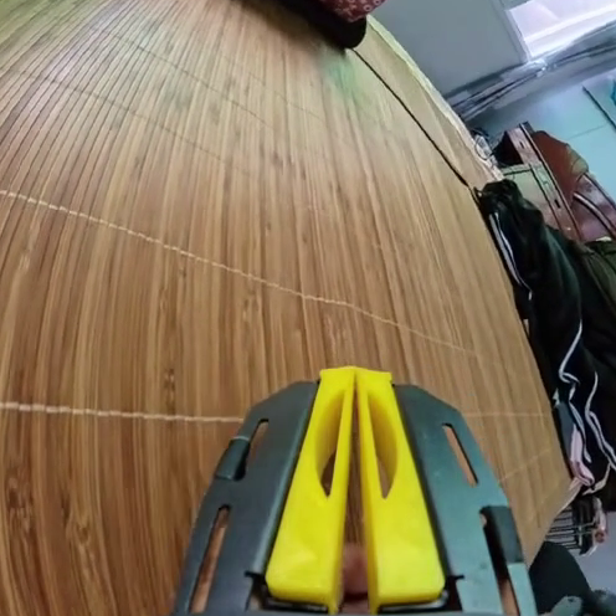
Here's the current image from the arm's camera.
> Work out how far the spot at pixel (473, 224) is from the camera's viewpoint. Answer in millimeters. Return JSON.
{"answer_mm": 697}
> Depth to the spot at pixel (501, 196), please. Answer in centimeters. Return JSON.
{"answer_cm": 88.4}
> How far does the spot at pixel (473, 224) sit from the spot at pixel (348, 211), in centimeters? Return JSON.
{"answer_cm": 52.8}
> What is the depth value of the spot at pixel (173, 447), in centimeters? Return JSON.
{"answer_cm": 11.8}
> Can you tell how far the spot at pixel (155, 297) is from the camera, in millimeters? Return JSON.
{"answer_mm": 137}
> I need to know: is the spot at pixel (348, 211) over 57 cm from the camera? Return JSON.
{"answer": false}
